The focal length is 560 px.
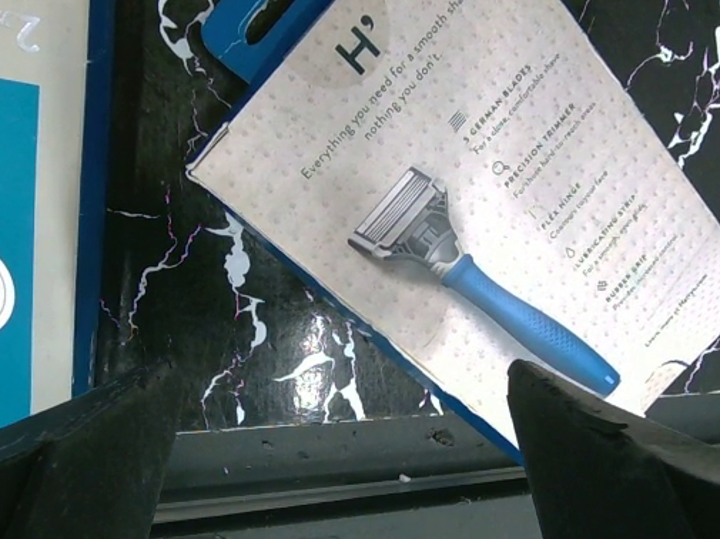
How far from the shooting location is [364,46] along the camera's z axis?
0.155 m

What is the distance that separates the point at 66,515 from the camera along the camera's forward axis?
0.086m

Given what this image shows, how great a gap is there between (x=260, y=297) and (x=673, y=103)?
181 millimetres

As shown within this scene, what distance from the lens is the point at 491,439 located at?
21.1 cm

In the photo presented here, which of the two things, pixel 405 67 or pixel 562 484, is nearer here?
pixel 562 484

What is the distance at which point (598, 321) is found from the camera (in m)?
0.196

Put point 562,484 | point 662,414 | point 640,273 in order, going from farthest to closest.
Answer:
point 662,414, point 640,273, point 562,484

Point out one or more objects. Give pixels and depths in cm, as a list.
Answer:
- white-and-blue razor box (468, 227): 17.4 cm

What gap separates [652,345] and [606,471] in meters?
0.131

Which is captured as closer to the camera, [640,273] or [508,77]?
[508,77]

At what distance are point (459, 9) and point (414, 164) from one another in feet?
0.146

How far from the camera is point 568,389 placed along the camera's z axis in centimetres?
11.9

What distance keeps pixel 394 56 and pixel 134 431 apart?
0.384ft

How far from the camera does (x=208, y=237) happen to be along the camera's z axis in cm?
18.9

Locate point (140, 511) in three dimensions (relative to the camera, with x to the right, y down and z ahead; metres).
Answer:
(-0.048, 0.052, 0.117)

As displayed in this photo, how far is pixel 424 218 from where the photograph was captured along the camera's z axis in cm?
16.9

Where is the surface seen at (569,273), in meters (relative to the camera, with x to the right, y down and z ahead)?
(0.071, 0.001, 0.188)

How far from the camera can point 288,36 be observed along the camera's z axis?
0.158 metres
